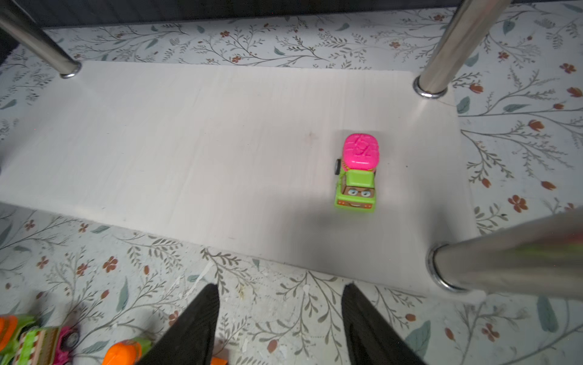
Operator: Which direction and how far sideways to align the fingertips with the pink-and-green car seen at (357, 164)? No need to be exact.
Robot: 6 centimeters right
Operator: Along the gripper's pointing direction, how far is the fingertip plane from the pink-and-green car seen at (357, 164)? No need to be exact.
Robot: approx. 7 centimeters
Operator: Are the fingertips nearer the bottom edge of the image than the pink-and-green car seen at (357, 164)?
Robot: yes
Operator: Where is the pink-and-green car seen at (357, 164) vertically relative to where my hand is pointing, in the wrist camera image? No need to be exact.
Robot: 3 centimeters up
